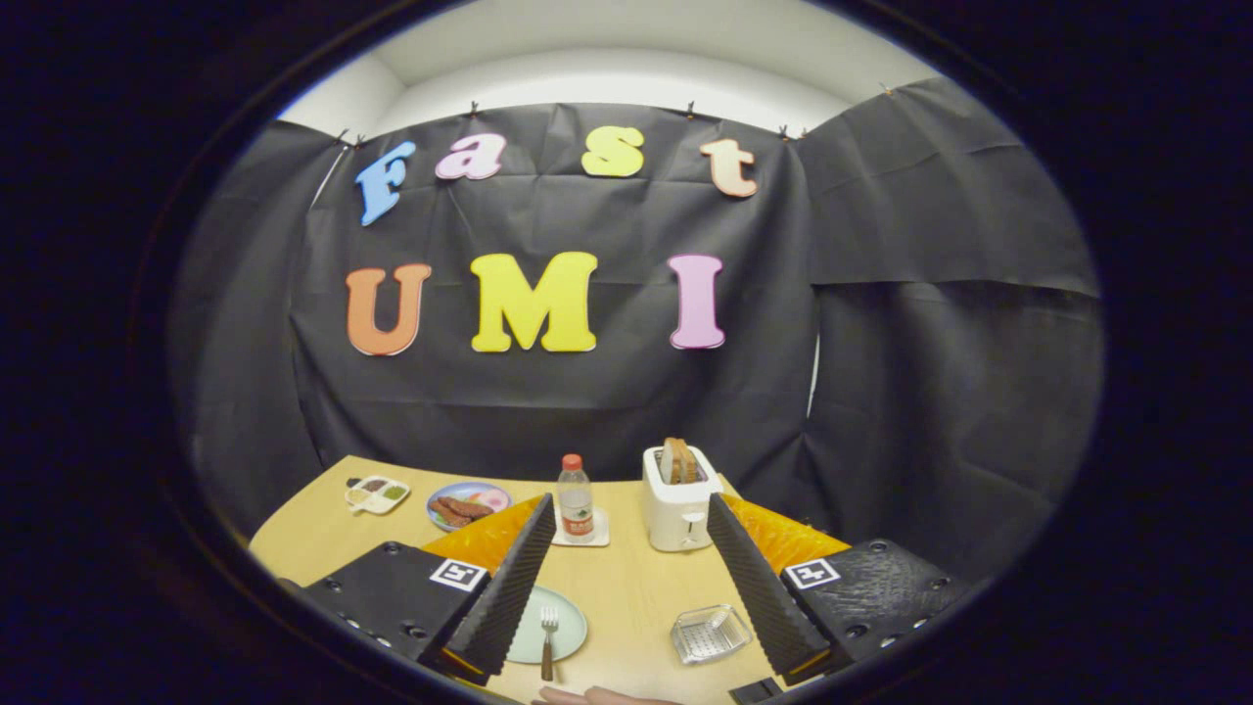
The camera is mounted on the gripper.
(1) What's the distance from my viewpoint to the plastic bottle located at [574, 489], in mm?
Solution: 488 millimetres.
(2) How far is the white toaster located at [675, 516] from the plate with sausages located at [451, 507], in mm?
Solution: 474 millimetres.
